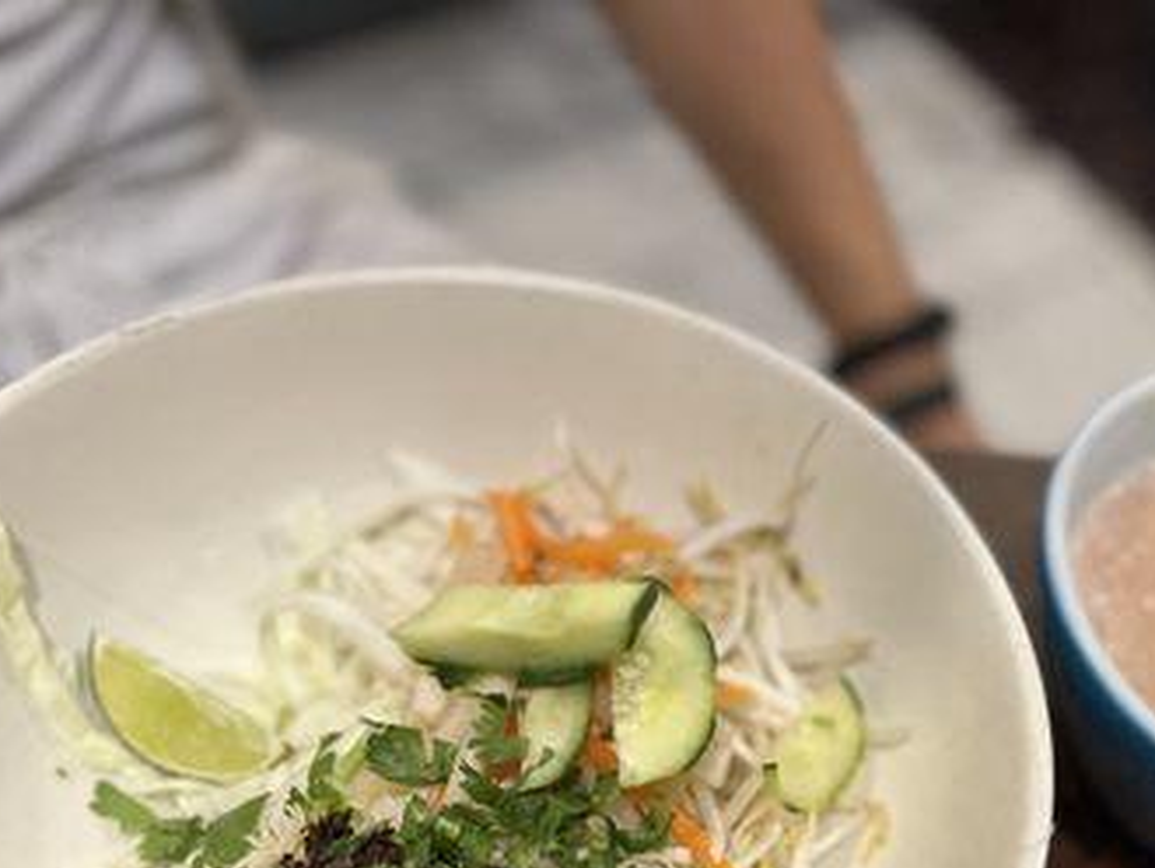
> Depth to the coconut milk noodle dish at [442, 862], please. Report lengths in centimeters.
39 centimeters
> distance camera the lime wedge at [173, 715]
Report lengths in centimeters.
43 centimeters
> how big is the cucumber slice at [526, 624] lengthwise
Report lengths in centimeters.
5 centimeters
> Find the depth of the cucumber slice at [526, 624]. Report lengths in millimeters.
416 millimeters
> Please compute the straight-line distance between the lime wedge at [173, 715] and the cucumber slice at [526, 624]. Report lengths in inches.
3 inches
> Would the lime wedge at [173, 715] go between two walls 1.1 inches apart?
yep
